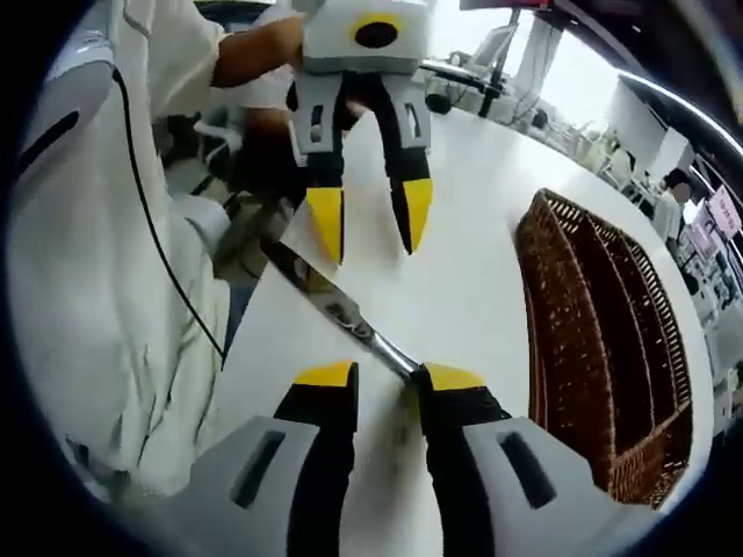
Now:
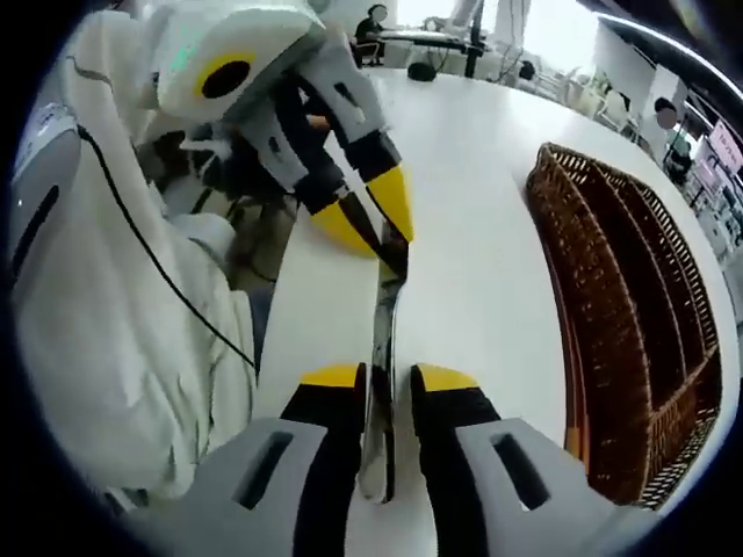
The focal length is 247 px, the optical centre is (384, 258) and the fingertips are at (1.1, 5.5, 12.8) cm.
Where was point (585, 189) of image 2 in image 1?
[575, 238]
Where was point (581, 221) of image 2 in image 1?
[564, 265]
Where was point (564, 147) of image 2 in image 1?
[560, 195]
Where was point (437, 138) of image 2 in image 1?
[440, 168]
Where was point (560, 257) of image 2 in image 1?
[539, 298]
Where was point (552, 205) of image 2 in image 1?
[538, 248]
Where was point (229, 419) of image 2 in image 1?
[188, 400]
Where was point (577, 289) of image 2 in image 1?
[551, 330]
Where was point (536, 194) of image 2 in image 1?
[526, 235]
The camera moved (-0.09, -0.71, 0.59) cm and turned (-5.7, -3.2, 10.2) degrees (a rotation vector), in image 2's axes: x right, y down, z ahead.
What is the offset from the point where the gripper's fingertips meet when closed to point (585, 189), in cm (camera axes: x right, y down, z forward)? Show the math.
Match in image 1: (575, 238)
Lens distortion: too large to triangulate
Depth by eye ≈ 20.2 cm
Right of the camera ≈ 22.8 cm
Down from the camera ≈ -7.8 cm
From the fingertips = (right, down, depth) − fingertips = (22.8, -7.8, 20.2) − (1.1, 5.5, 12.8) = (21.7, -13.3, 7.4) cm
If I closed now, would that point be between the fingertips? no
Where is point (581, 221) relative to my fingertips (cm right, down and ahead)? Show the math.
Match in image 1: (564, 265)
Lens distortion: too large to triangulate
Depth by eye ≈ 13.6 cm
Right of the camera ≈ 14.3 cm
Down from the camera ≈ -2.7 cm
From the fingertips = (right, down, depth) − fingertips = (14.3, -2.7, 13.6) − (1.1, 5.5, 12.8) = (13.2, -8.2, 0.8) cm
If I closed now, would that point be between the fingertips? no
